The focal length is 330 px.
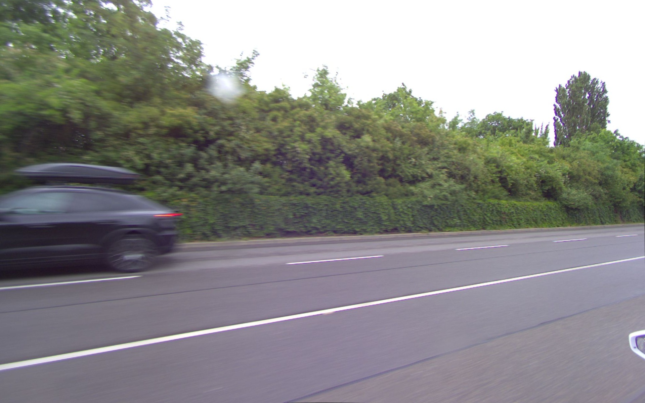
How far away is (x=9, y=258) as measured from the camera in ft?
18.7

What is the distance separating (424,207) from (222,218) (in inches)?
367

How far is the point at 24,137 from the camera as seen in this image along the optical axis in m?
8.93

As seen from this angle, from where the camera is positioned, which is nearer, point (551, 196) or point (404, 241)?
point (404, 241)

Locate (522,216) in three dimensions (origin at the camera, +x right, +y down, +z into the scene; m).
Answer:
(11.66, 0.71, 19.56)

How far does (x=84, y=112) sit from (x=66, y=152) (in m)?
1.25

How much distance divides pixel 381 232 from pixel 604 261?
6994mm

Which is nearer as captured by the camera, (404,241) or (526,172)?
(404,241)

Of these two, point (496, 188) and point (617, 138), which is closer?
point (496, 188)

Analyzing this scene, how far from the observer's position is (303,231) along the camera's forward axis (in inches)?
484

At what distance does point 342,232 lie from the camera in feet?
42.4

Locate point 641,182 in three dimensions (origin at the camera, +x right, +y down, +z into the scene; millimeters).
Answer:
(27006, -1723, 28260)

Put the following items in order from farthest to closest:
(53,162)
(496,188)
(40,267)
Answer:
(496,188)
(53,162)
(40,267)

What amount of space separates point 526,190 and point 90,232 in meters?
23.3

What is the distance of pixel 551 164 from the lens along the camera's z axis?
2293 centimetres

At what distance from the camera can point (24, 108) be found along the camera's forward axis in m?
8.53

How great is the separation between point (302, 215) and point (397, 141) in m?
6.74

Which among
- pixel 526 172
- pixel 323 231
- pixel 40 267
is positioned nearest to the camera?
pixel 40 267

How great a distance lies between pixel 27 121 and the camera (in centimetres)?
882

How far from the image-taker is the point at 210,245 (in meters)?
7.32

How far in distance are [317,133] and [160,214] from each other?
7.50 meters

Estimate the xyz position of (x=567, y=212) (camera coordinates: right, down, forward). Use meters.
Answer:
(16.31, 0.56, 22.24)

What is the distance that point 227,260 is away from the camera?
25.1 ft
